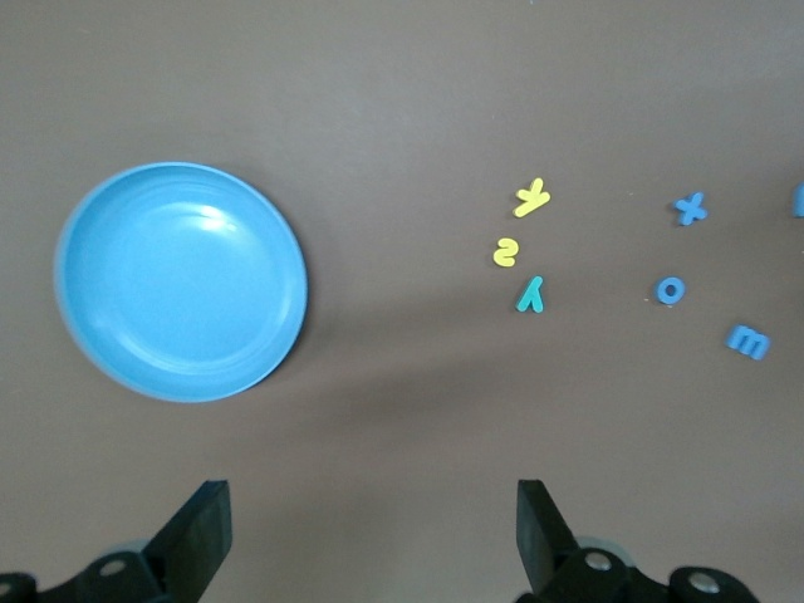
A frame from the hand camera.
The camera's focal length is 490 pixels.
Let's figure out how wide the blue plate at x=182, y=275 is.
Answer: Probably around 19.9cm.
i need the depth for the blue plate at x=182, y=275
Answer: 41.1cm or so.
